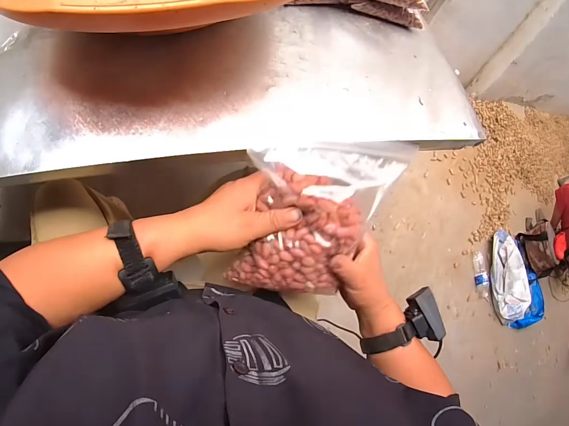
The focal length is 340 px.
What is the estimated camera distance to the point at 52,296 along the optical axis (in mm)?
223

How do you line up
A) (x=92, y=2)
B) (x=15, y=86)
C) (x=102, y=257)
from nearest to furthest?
(x=92, y=2) → (x=102, y=257) → (x=15, y=86)

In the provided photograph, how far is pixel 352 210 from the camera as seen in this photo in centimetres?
35.0

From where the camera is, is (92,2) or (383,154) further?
(383,154)

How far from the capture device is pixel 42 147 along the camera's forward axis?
29.5 cm

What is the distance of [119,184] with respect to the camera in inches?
36.87

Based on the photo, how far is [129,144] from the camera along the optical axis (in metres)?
0.328

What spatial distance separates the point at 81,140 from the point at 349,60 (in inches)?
15.25

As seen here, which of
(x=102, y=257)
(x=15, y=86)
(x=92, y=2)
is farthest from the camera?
(x=15, y=86)

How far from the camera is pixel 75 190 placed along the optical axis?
0.461 metres

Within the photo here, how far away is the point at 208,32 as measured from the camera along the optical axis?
0.404m

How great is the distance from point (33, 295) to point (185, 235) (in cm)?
14.8

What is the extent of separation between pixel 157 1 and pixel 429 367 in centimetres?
48.0

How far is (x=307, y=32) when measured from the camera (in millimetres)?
458

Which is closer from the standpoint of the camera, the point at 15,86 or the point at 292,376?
the point at 292,376

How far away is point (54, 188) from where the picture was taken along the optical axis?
44.7 centimetres

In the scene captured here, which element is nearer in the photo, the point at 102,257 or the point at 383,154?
the point at 102,257

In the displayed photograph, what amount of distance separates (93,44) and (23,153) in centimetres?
17.8

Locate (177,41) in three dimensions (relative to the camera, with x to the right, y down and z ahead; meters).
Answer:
(-0.134, -0.227, 0.385)

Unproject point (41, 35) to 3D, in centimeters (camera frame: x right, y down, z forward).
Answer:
(-32.8, -25.0, 32.5)

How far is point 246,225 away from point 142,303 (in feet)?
0.440

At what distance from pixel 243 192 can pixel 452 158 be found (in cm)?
169.9

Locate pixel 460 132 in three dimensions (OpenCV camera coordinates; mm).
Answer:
(304, -129, 501)
